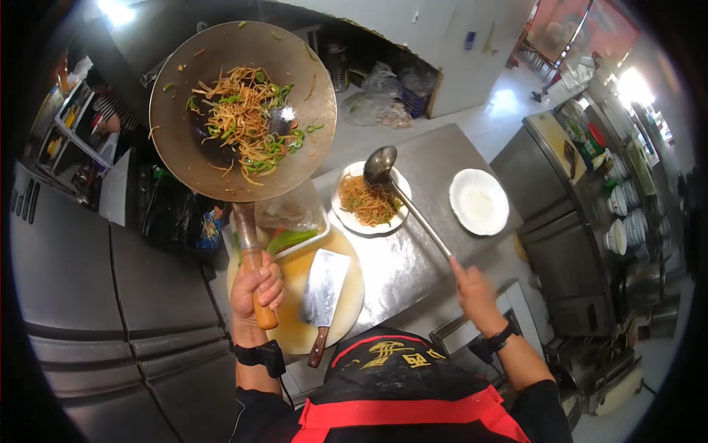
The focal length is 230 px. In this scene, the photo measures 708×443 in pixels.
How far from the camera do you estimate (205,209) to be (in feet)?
4.052

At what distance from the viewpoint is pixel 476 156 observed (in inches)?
31.07

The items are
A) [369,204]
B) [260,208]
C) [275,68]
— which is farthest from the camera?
[369,204]

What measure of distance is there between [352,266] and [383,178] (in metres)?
0.249

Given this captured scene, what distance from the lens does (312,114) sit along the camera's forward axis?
48.6 cm

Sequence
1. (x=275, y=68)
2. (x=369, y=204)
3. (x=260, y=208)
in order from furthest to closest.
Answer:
(x=369, y=204) > (x=260, y=208) > (x=275, y=68)

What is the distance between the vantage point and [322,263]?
0.619m

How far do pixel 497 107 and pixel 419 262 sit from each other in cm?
282.8

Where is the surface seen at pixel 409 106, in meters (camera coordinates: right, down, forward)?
(0.479, -1.075, 1.821)

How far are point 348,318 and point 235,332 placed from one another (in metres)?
0.334

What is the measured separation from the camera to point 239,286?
29.9 centimetres

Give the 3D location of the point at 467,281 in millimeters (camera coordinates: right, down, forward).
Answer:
(230, 118, 421)

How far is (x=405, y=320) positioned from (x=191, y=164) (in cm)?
143.3

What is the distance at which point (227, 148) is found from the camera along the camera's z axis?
0.426m

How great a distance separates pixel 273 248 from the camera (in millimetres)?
569

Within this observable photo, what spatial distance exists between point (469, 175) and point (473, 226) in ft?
0.599

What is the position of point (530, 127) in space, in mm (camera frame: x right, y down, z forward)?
(975, -544, 910)

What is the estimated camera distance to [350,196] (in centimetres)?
66.8

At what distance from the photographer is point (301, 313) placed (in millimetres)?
588

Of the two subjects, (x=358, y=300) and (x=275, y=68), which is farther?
(x=358, y=300)

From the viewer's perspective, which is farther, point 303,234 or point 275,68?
point 303,234

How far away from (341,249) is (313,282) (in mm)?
121
